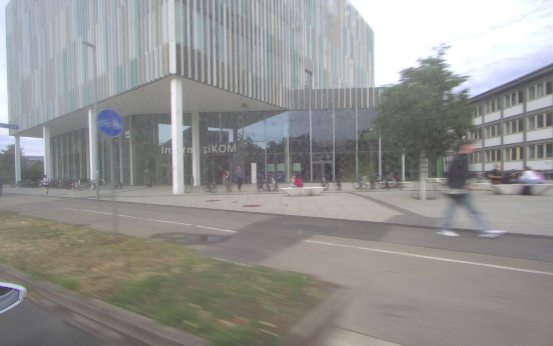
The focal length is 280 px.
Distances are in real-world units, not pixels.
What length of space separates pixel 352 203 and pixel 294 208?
2.50 m

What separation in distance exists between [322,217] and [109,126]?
605cm

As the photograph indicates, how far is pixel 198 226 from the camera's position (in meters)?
7.81

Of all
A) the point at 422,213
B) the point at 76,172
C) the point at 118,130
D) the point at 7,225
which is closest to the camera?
the point at 118,130

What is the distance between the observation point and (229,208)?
1147cm

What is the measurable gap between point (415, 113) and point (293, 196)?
6.87 meters

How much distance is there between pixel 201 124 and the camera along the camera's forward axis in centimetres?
3282

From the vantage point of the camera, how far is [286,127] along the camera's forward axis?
3162 cm

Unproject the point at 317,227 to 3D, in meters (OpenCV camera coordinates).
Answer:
(1.03, 1.21, 7.18)

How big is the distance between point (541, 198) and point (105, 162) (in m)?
41.5

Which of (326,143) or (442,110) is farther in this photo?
(326,143)

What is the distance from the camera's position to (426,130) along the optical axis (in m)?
10.6

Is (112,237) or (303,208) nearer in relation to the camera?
(112,237)

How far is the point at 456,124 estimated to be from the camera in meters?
10.8

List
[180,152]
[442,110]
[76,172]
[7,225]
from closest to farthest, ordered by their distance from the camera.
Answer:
[7,225] < [442,110] < [180,152] < [76,172]

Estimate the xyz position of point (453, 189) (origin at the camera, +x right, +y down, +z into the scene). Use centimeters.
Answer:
(336, 21, 536)

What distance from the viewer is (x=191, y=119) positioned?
35.0 m

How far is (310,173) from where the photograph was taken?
31.2 meters

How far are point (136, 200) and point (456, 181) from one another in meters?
15.8

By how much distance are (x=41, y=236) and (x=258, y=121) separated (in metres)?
31.9

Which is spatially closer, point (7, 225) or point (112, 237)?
point (112, 237)

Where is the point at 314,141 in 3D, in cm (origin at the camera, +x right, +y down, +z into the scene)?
(415, -389, 3139)

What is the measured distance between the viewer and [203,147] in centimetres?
3290
